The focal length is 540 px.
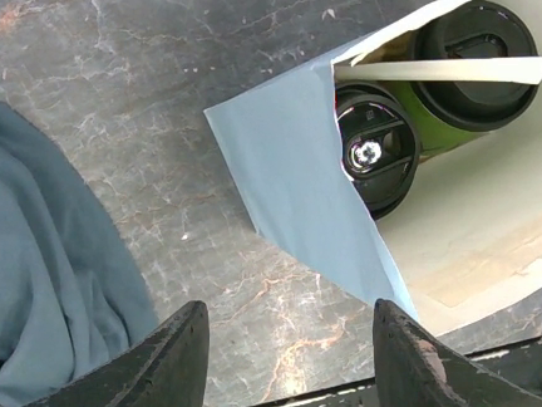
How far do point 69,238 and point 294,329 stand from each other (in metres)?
0.205

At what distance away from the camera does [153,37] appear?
0.428 m

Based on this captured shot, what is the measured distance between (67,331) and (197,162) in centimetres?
16.8

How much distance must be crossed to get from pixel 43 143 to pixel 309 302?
251 millimetres

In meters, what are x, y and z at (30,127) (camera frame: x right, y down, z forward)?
(-0.173, -0.054, 0.403)

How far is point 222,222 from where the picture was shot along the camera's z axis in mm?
455

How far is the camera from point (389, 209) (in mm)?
353

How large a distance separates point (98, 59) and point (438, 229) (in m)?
0.277

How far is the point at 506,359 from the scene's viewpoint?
548mm

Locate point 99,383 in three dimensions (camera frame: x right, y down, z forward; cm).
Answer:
(-2.8, 3.0, 8.9)

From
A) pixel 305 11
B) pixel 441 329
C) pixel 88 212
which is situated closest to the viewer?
pixel 441 329

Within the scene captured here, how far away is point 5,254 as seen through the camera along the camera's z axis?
0.315 m

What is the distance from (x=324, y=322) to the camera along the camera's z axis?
0.488m

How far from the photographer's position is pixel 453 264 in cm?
26.4

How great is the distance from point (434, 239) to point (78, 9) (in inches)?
11.96

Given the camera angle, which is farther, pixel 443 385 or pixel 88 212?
pixel 88 212

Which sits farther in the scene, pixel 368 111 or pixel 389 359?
pixel 368 111

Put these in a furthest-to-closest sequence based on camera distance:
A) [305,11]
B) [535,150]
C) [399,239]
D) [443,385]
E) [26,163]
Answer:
[305,11] > [26,163] > [535,150] > [399,239] > [443,385]

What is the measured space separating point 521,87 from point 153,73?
0.264m

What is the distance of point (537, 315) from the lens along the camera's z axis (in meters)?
0.554

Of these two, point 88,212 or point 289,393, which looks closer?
point 88,212

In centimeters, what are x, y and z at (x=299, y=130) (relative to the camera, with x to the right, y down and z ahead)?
(1.3, -3.2, 24.1)

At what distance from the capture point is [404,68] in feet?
1.066
